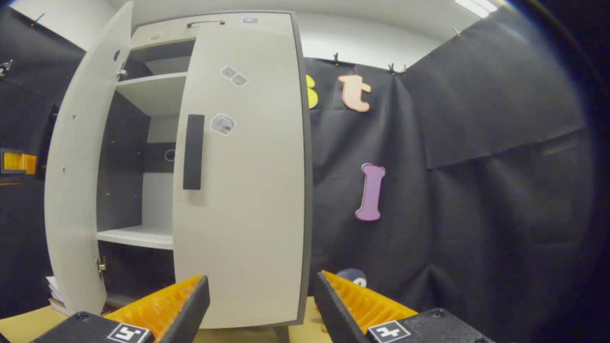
Operator: I need the actual distance from the spot at (134, 277) to the spot at (338, 328), not the on-screen one. Give it in cm. Return JSON.
Robot: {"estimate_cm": 77.0}
Operator: I need the actual distance from the spot at (264, 228) to the spot at (307, 209), not the on-screen one. Give it in cm. Return JSON.
Robot: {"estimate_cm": 9.8}
Operator: I need the actual distance from the spot at (267, 165) to the spot at (370, 197), not the on-screen one. Give it in cm. Return JSON.
Robot: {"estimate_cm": 73.9}
Operator: Where along the depth axis is the spot at (370, 197), counting from the camera? Give it in cm. Return JSON.
Robot: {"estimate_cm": 104.6}
Operator: How far off is the spot at (134, 277) from whoever took this picture? Give it in cm. Return JSON.
Robot: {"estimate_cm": 50.8}
Operator: hey which is further back, the spot at (338, 328) or the spot at (307, 209)
Return JSON.
Robot: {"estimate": "spot at (307, 209)"}
Operator: How far into the scene is the spot at (267, 165), counting from the camera? Give it in cm. Return JSON.
Robot: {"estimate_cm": 43.5}
Operator: i need the depth for the spot at (235, 145)
Give it in cm. Return JSON.
Robot: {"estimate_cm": 42.1}
